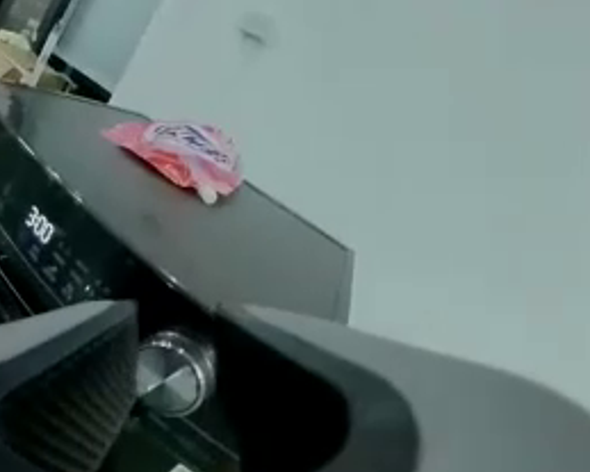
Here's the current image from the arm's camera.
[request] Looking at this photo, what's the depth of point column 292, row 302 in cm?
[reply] 37.0
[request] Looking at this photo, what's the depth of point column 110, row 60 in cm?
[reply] 140.0
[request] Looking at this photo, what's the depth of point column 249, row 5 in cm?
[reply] 92.1
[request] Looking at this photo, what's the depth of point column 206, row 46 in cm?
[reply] 97.1
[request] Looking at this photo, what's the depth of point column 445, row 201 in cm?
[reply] 94.1
